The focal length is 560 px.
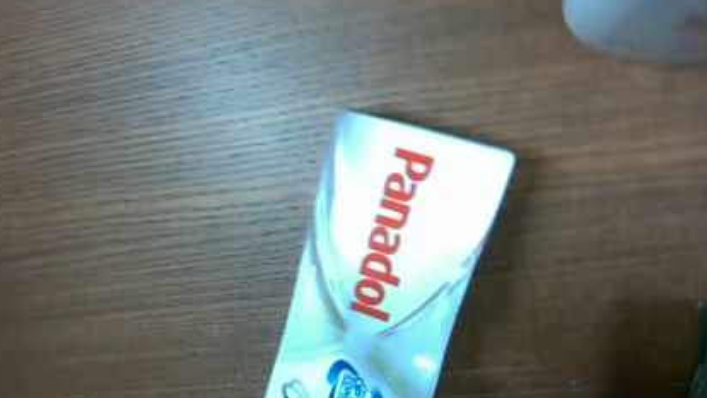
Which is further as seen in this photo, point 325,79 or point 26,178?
point 26,178

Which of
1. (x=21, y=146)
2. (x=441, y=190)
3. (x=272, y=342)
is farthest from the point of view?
(x=21, y=146)

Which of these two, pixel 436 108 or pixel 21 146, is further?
pixel 21 146

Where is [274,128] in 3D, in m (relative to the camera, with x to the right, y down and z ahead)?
(-0.027, -0.023, 0.190)

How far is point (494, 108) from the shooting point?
0.553ft

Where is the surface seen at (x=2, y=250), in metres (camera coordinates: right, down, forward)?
(-0.148, 0.022, 0.229)

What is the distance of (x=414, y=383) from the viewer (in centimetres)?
15.5

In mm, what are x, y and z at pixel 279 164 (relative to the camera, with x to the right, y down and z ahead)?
(-25, -11, 190)

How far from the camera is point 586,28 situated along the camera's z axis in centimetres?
15.8

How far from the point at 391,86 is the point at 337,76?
0.018 m

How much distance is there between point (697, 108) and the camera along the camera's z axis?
6.05 inches

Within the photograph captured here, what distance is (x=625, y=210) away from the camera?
0.161 m

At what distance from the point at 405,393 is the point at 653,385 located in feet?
0.247

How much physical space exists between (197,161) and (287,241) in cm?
4.4

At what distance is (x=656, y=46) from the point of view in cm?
15.4

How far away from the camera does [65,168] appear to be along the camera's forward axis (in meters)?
0.215

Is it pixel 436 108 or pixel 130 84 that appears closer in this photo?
pixel 436 108

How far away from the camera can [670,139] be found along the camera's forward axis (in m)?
0.156

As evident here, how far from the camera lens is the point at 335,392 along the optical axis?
0.161 meters

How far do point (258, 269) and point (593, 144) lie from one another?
116 millimetres

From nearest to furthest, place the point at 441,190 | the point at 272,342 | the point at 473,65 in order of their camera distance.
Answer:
1. the point at 441,190
2. the point at 473,65
3. the point at 272,342

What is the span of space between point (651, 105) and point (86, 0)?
0.632 ft

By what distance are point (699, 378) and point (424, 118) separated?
0.356 feet
